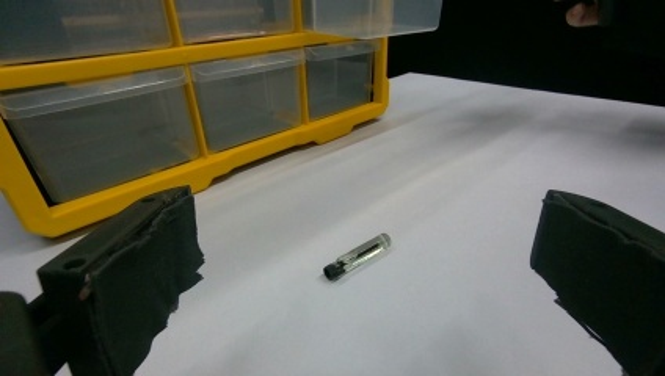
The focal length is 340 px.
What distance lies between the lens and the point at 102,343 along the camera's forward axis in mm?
61

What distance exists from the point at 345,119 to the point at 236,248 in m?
0.228

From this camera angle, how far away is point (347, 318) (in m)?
0.180

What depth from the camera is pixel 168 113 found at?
10.86 inches

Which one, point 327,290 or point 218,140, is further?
point 218,140

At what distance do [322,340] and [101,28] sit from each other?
24.7 cm

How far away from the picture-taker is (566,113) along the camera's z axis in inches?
18.48

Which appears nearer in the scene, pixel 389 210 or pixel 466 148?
pixel 389 210

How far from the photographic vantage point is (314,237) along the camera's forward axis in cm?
24.3

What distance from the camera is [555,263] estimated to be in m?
0.082

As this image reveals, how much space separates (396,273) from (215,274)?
0.367ft

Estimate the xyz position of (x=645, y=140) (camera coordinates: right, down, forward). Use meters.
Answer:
(0.353, -0.053, 0.378)

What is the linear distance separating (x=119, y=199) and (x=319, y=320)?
187 mm

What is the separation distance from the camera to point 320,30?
0.318 meters

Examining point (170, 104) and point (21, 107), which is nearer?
point (21, 107)

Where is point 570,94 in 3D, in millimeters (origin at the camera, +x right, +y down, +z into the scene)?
(402, -156, 566)

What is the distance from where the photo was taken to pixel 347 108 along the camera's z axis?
1.386 feet

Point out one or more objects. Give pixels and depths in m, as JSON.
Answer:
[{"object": "vial", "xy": [358, 256], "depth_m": 0.217}]
